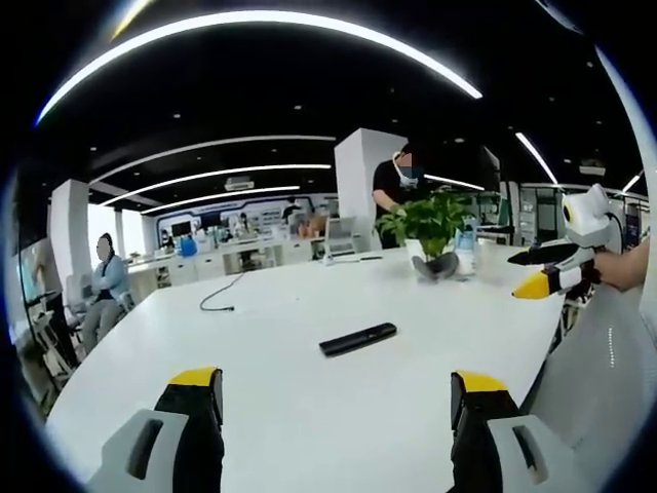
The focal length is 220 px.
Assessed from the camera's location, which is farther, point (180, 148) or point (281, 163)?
point (281, 163)

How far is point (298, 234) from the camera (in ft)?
10.538

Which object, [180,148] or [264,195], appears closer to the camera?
[180,148]

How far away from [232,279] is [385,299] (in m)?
0.743

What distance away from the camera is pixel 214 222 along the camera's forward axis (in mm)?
4714

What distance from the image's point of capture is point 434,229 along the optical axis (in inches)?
28.51

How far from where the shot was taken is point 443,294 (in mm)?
574

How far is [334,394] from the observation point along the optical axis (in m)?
0.261

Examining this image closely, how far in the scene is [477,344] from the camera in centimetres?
31.7

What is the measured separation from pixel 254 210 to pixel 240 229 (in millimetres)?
614

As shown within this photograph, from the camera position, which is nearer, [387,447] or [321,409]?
[387,447]

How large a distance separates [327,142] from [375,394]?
425.5 centimetres

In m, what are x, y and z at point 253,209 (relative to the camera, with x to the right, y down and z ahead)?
(-2.195, -1.452, 5.005)

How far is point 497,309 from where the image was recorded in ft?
1.391

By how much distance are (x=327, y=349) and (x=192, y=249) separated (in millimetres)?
3273

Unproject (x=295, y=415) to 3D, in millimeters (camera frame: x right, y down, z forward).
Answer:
(-57, 187, 223)

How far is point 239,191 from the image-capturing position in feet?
15.824

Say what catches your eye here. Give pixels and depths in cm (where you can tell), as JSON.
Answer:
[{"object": "black remote control", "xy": [357, 338], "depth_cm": 38.0}, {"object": "thin cable", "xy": [206, 299]}, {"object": "white table", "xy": [309, 412], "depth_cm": 22.9}, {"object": "potted green plant", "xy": [432, 231], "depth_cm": 73.0}]
